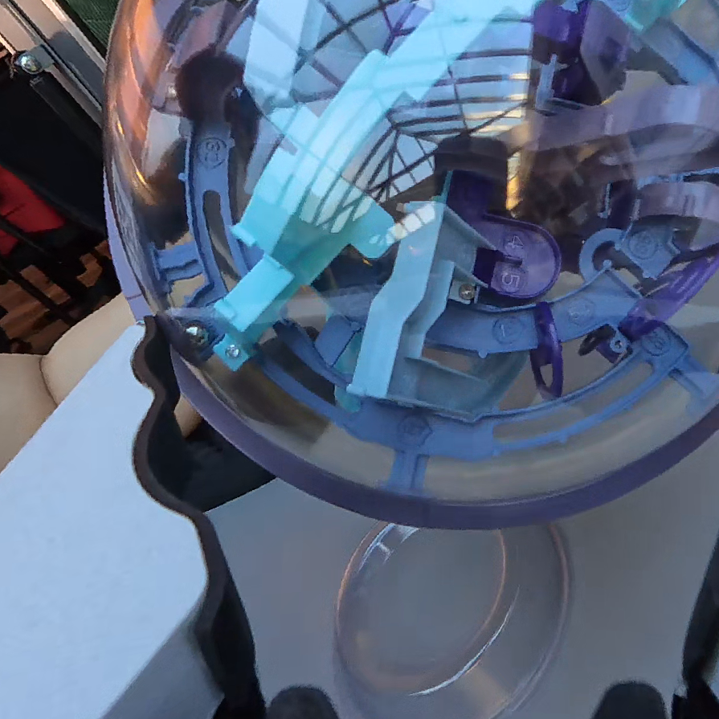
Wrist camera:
**Question:** Depth estimate for the maze ball at (464, 120), please. No need to be exact.
**Answer:** 11 cm

**Question:** Need depth of the surface at (77, 439) from the camera. No need to be exact.
**Answer:** 10 cm

**Question:** What's the depth of the surface at (544, 413) in this frame? No need to be exact.
**Answer:** 12 cm

**Question:** Relative to the camera, is the surface at (585, 712) nearer than the surface at (376, 47)? Write 1 for yes and 0 for no.
**Answer:** 0

